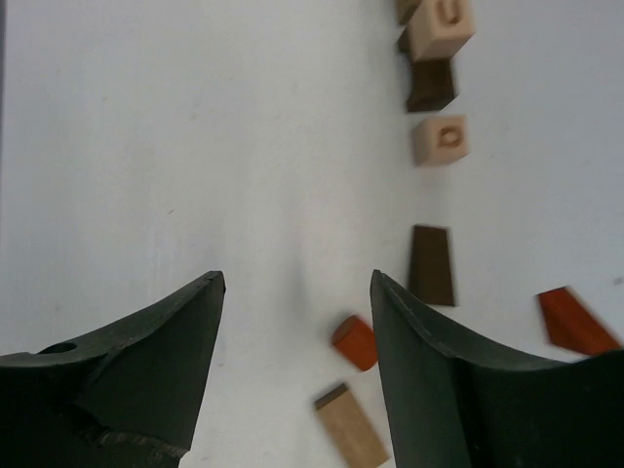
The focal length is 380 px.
Query: Fingertips: closer than 100 mm to the tan block at pixel (351, 429)? Reply YES or NO.
Result: NO
Query: Is the fingertip distance to the dark wedge at pixel (431, 266) shorter than 400 mm? Reply YES or NO.
Result: YES
Query: How far forward is the red cylinder at pixel (356, 341), measured from the fingertips along where the gripper points, in mm?
Result: About 30 mm along the axis.
